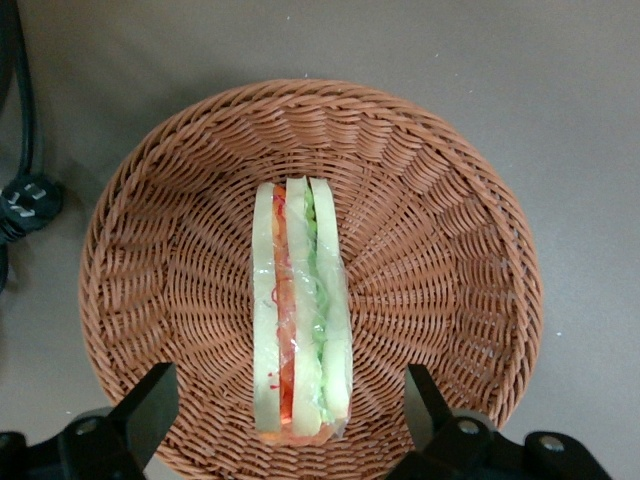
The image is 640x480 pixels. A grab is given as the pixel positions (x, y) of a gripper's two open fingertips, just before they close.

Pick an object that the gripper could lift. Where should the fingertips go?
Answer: [[229, 328], [376, 385]]

